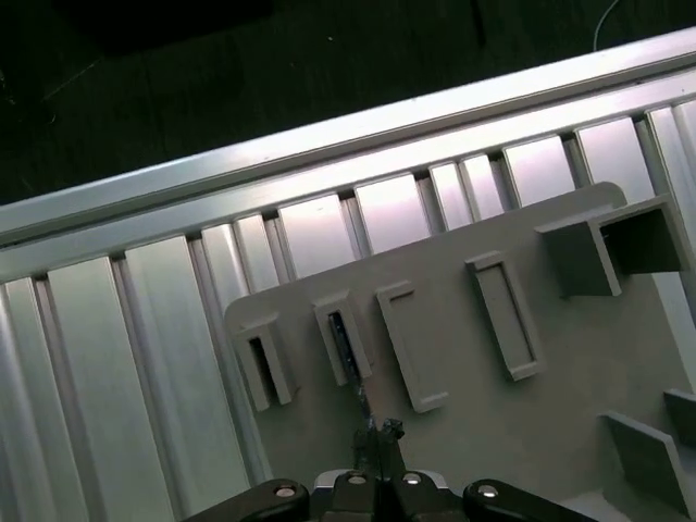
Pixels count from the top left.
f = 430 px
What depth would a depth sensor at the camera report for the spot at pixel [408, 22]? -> 108.7 cm
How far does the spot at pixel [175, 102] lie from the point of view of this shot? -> 105.6 cm
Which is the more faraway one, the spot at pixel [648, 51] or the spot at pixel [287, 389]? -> the spot at pixel [648, 51]
